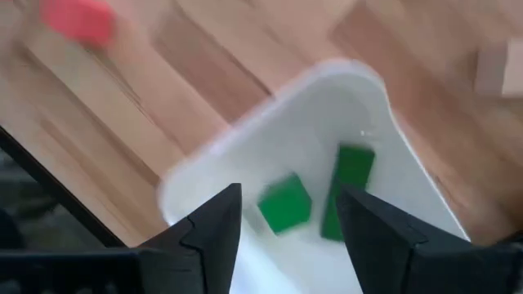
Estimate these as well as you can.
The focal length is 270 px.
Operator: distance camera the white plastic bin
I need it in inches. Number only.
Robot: 7.9
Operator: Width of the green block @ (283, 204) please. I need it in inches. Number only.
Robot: 1.6
